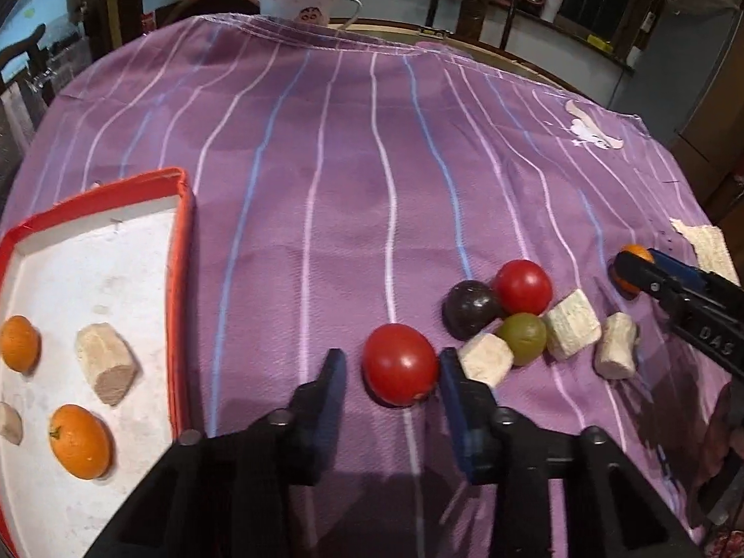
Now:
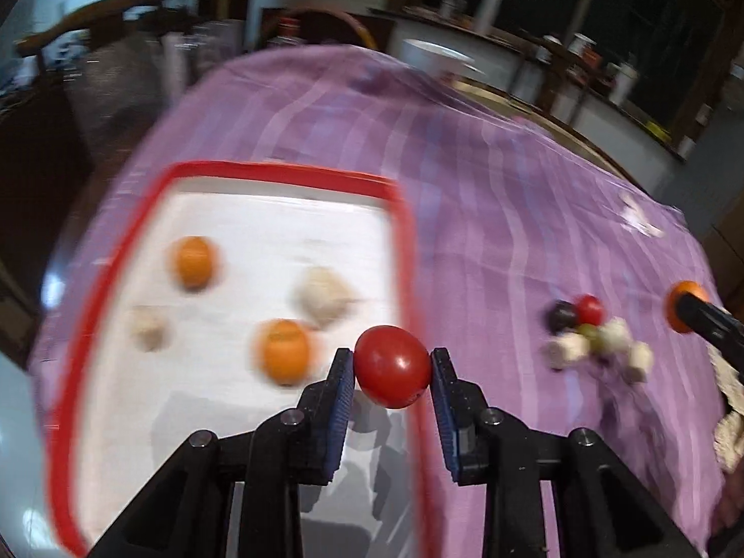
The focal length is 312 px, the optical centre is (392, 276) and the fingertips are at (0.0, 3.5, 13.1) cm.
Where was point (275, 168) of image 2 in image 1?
[77, 201]
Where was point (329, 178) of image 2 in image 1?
[123, 191]
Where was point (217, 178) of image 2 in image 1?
[40, 232]
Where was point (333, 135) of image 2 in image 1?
[153, 129]
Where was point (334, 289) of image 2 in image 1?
[94, 360]
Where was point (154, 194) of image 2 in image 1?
out of view
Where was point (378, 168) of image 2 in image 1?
[198, 151]
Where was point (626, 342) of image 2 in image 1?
[587, 330]
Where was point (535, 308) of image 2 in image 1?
[433, 299]
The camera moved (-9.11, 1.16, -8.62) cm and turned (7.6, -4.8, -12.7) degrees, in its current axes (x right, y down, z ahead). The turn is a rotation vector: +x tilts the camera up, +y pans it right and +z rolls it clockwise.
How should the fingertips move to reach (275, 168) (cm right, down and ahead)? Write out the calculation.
Same point in image 1: (77, 201)
Lens distortion: too large to triangulate
Depth ~ 23.3 cm
Right of the camera ~ -9.6 cm
Down from the camera ~ -8.9 cm
From the fingertips = (right, down, depth) - fingertips = (-9.6, -8.9, 23.3) - (0.0, 3.5, 13.1) = (-9.6, -12.4, 10.2) cm
Between the fingers? no
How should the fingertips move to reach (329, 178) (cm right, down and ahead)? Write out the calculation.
Same point in image 1: (123, 191)
Lens distortion: too large to triangulate
Depth ~ 24.3 cm
Right of the camera ~ -5.1 cm
Down from the camera ~ -8.0 cm
From the fingertips = (right, down, depth) - fingertips = (-5.1, -8.0, 24.3) - (0.0, 3.5, 13.1) = (-5.1, -11.5, 11.2) cm
Between the fingers? no
